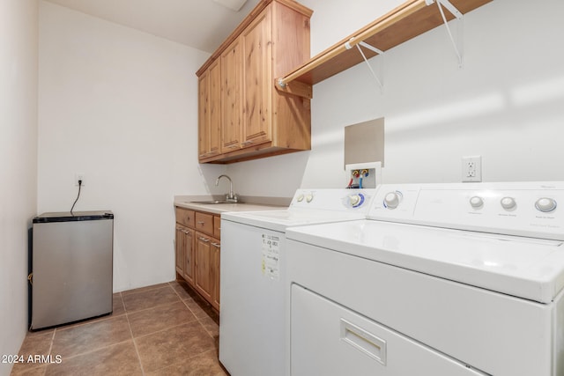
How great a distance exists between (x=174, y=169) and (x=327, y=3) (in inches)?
84.3

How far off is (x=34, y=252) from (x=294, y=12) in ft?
8.23

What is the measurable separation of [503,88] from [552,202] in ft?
1.74

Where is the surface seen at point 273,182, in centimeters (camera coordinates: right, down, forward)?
(-8, -5, 242)

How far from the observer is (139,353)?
1.62 metres

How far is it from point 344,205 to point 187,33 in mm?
2529

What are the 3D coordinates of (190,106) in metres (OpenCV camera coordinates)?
(-1.04, -0.93, 3.02)

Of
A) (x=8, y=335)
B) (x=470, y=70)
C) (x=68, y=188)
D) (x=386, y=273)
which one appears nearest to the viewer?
(x=386, y=273)

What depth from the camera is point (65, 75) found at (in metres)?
2.38

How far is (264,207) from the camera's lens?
2.22 m

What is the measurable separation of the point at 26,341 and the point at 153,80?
2.41 metres

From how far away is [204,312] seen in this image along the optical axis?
2166 millimetres

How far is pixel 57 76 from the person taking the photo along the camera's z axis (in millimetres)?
2348

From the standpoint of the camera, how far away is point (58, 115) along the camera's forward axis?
2.35 m

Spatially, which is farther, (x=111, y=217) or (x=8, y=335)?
(x=111, y=217)

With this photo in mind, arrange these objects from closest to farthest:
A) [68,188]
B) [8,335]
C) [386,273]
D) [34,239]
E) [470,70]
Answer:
[386,273], [470,70], [8,335], [34,239], [68,188]

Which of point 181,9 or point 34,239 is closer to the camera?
point 34,239

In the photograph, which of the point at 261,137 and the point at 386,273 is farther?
the point at 261,137

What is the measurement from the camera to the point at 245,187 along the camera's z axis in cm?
289

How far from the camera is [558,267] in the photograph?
0.47m

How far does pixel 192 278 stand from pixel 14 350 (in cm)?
113

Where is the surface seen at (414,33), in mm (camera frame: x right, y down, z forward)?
(665, -778, 1330)

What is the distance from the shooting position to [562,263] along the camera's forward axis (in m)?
0.49
